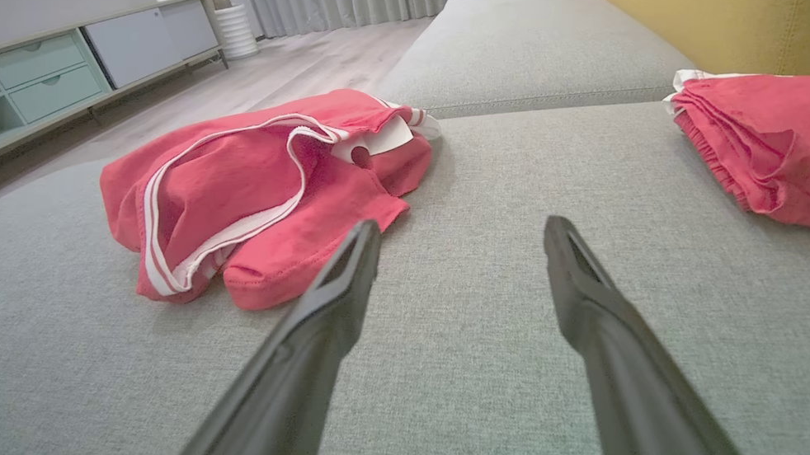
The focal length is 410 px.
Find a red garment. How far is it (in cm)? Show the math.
Position in the image: (237, 197)
Edges: (119, 242), (425, 170)
Span in pixels = √((425 − 119)² + (242 − 170)²) = 314 px
Physical span ≈ 21.3 cm
Distance from the camera = focal length × physical span ÷ span in pixels = 410 × 21.3 ÷ 314 = 27.8 cm
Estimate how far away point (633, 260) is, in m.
0.227
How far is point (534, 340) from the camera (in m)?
0.196
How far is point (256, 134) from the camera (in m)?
0.277
